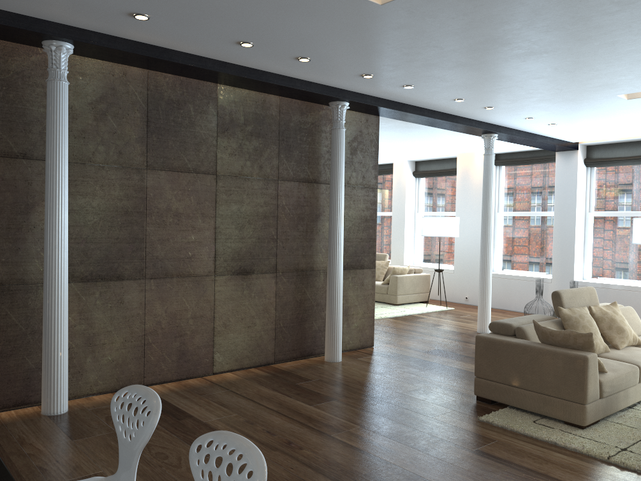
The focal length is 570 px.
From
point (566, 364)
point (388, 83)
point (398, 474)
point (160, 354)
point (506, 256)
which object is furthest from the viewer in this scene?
point (506, 256)

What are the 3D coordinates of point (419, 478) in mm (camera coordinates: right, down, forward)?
(604, 1451, 3452)

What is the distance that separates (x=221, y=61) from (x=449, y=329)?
531 centimetres

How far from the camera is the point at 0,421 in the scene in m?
4.25

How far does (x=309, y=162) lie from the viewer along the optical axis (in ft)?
20.9

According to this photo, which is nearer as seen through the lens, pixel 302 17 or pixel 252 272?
pixel 302 17

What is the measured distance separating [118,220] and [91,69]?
130 centimetres

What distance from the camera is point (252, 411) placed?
15.2 ft

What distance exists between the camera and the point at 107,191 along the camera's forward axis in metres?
4.94

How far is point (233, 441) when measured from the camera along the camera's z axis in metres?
1.84

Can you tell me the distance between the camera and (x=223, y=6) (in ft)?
12.6

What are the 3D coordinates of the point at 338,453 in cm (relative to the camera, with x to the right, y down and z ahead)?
(12, 143, 379)

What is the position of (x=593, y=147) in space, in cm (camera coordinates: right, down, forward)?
(467, -160, 966)

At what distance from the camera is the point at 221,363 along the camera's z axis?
5.74m

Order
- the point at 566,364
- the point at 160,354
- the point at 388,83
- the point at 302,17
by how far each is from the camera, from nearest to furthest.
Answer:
the point at 302,17, the point at 566,364, the point at 160,354, the point at 388,83

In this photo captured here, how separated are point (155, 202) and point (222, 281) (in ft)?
3.45

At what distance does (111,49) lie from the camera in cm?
452

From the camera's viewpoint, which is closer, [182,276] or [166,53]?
[166,53]

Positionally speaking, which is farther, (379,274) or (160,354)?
(379,274)

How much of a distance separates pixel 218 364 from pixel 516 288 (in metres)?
6.65

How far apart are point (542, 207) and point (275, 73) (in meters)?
6.80

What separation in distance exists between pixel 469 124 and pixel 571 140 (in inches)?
104

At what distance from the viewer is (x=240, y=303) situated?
5.85 metres
